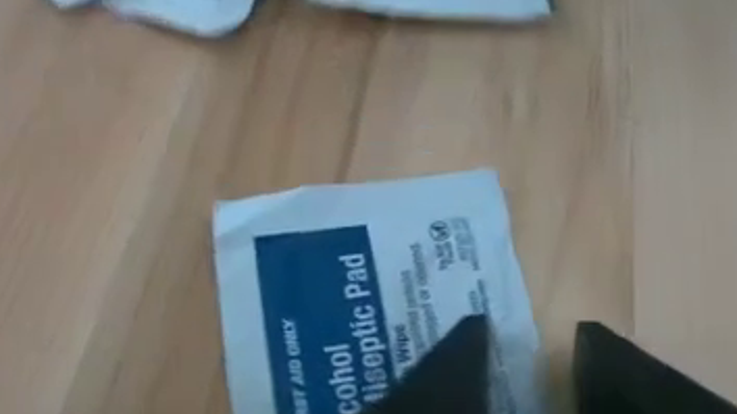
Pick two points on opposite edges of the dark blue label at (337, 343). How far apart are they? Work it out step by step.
Actual size ~ 1.3 cm
Opposite edges: (269, 353), (385, 337)
Apparent size = sqrt((385 - 269)**2 + (353 - 337)**2) = 117 px
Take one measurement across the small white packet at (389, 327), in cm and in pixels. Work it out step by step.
Actual size ~ 3.7 cm
Opposite edges: (225, 344), (532, 314)
Apparent size = sqrt((532 - 225)**2 + (344 - 314)**2) = 308 px
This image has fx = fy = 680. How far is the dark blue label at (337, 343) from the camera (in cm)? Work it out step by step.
Distance from the camera = focal length * actual size / apparent size = 680 * 1.3 / 117 = 7.6 cm
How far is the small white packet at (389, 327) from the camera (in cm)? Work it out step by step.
Distance from the camera = focal length * actual size / apparent size = 680 * 3.7 / 308 = 8.2 cm
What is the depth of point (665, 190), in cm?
9.2
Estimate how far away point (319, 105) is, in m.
0.091
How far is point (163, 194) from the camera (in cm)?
8.4
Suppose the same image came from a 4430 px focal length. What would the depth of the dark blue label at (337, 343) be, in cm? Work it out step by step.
Distance from the camera = focal length * actual size / apparent size = 4430 * 1.3 / 117 = 49.2 cm
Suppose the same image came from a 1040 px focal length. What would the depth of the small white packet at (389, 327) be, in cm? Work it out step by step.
Distance from the camera = focal length * actual size / apparent size = 1040 * 3.7 / 308 = 12.5 cm
